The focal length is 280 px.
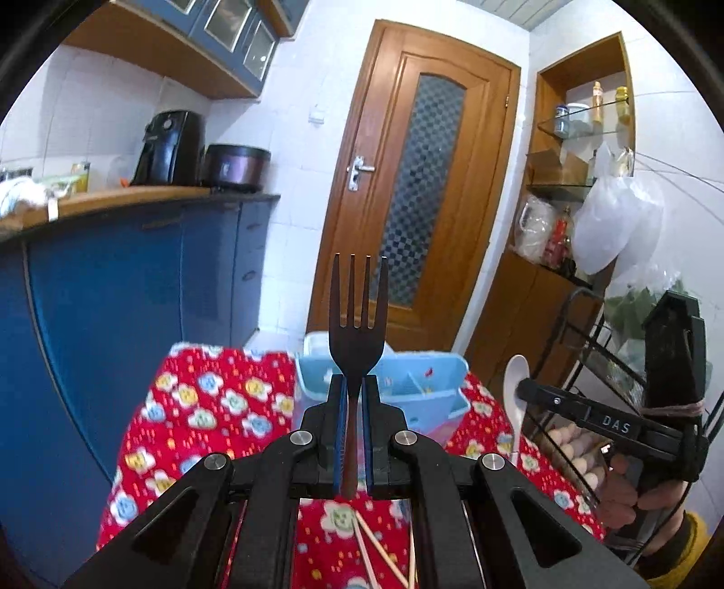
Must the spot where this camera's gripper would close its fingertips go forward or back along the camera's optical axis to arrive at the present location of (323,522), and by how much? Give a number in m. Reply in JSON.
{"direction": "forward", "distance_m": 0.081}

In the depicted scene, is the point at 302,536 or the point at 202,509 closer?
the point at 202,509

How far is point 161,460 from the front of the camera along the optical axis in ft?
0.741

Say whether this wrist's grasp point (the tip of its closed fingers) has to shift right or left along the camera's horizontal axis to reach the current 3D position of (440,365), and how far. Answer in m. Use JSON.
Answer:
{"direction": "right", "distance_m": 0.099}

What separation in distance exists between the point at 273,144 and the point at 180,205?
86.6 centimetres

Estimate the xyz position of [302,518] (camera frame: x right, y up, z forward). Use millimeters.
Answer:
(-51, -198, 209)

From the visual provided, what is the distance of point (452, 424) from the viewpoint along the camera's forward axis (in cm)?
28.3

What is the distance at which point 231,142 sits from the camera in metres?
1.190

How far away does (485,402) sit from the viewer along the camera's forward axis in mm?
458

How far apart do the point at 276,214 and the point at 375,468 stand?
4.779ft

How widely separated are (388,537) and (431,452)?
22.9 cm

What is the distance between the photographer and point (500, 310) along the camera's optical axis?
47.37 inches

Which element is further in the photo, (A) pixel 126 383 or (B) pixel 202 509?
(A) pixel 126 383

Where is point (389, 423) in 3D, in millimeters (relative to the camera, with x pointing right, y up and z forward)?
(11, -37, 87)

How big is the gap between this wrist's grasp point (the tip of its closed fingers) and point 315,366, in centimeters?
14.1

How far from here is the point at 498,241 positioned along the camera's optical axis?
134.7 centimetres

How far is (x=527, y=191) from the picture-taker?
110.9 cm

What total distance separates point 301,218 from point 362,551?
1.396m

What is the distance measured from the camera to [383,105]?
1106 mm

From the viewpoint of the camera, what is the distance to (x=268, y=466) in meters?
0.066

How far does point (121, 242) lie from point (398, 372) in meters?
0.556

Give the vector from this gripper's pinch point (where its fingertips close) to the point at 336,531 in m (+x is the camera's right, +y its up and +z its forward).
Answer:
(-0.019, -0.177, 0.076)

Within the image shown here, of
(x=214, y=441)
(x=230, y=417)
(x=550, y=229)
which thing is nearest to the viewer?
(x=214, y=441)

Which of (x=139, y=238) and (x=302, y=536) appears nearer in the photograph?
(x=302, y=536)

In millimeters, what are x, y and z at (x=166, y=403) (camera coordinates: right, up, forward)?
(-258, -127, 302)

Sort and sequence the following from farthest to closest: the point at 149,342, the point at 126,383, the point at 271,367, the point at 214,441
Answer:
the point at 149,342, the point at 126,383, the point at 271,367, the point at 214,441

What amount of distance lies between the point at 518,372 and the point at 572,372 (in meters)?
0.747
